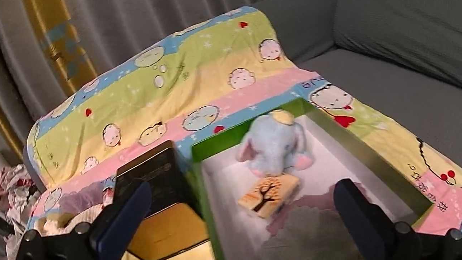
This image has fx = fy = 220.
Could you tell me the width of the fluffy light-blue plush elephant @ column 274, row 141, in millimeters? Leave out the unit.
99
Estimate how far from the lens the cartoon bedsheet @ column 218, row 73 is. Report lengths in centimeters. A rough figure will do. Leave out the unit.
63
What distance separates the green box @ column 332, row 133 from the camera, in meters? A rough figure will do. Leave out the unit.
0.30
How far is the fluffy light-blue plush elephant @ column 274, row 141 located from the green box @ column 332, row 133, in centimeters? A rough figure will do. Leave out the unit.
9
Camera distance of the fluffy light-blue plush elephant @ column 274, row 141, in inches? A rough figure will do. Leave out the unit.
11
